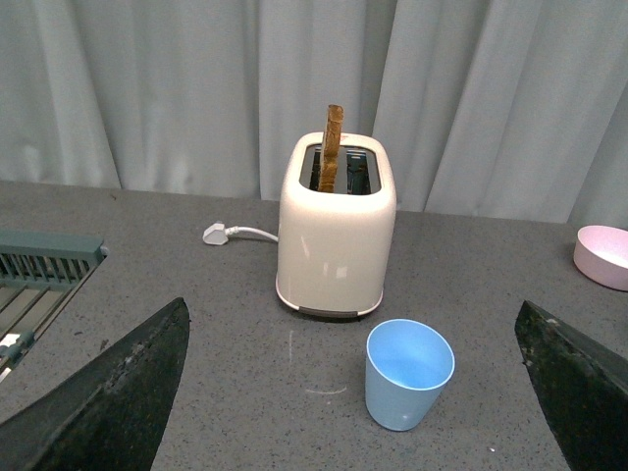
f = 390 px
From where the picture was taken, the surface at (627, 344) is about 19.1 in away.
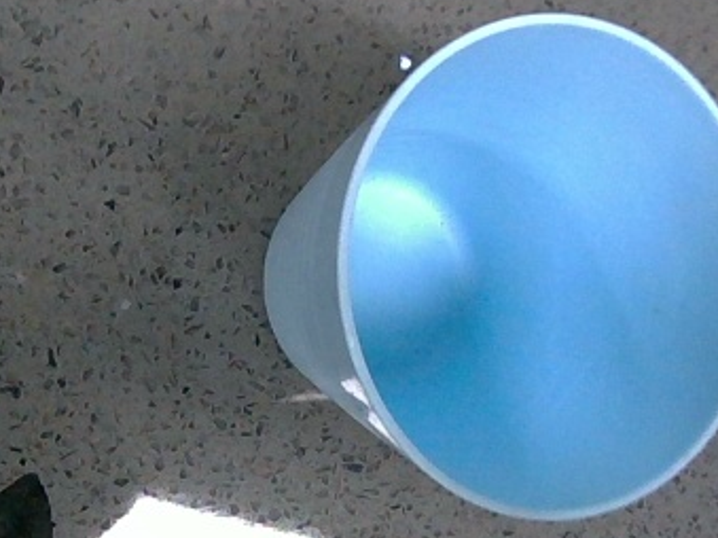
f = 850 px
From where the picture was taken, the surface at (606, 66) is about 5.7 in away.
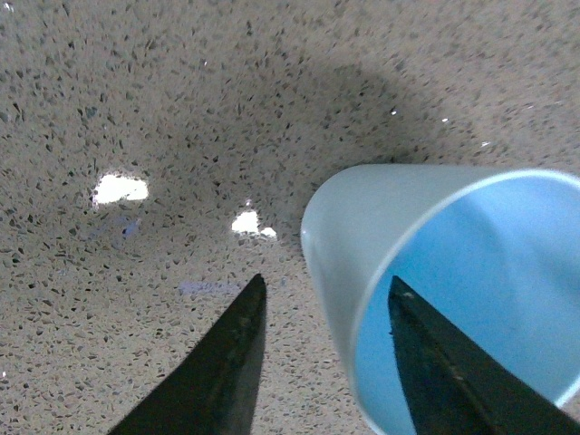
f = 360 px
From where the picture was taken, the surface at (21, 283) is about 5.3 in away.
